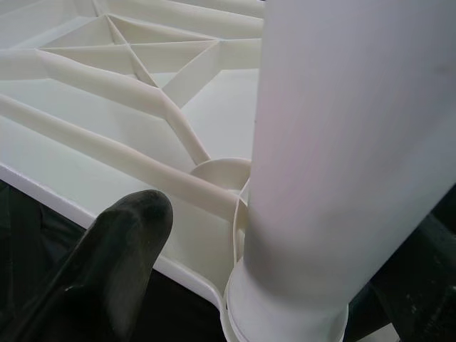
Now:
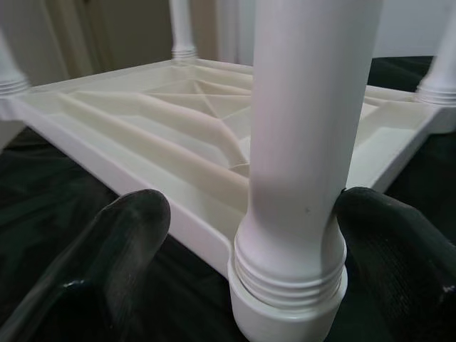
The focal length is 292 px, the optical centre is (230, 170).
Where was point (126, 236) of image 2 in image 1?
on the gripper
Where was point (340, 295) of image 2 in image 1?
out of view
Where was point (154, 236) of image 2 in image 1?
on the gripper
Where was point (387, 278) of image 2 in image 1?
on the gripper
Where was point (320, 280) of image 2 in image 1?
out of view
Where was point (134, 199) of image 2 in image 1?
on the gripper
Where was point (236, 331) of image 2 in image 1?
out of view
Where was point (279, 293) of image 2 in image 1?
out of view
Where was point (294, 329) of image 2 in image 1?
out of view
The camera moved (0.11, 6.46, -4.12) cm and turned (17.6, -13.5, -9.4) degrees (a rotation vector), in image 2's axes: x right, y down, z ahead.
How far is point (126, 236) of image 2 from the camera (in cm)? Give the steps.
Same point in image 1: it moves with the camera, so can't triangulate
Depth ≈ 7.0 cm
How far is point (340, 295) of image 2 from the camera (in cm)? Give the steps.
Same point in image 1: out of view, so can't triangulate
Depth ≈ 10.6 cm
